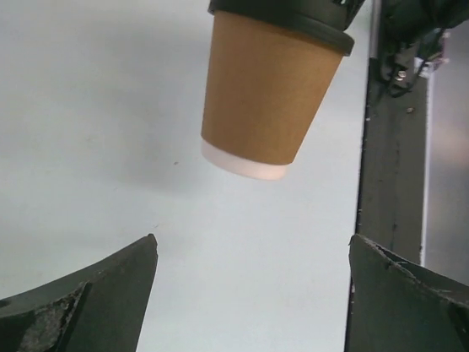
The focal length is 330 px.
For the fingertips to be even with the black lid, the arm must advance 105mm.
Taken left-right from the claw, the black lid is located 38mm to the right.
